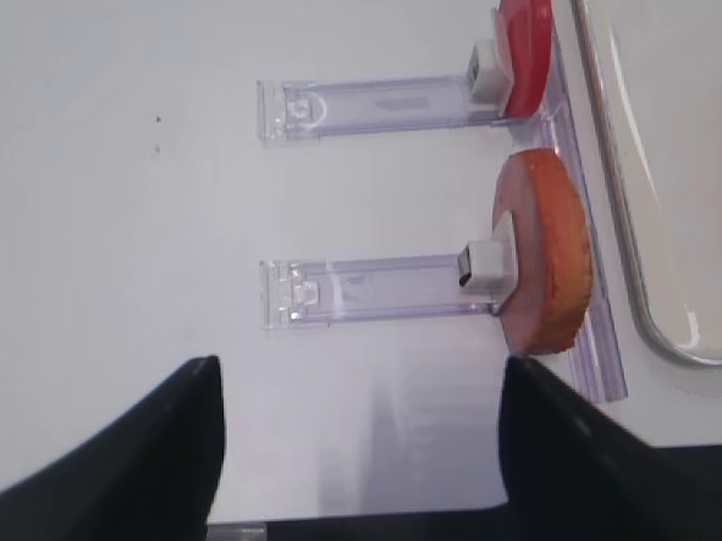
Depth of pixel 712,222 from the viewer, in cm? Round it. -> 34 centimeters
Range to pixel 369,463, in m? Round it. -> 0.31 meters
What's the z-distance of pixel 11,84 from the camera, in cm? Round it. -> 37 centimeters
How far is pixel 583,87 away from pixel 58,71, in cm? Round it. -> 33 centimeters
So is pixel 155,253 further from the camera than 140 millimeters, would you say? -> Yes
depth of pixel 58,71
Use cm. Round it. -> 37 centimeters
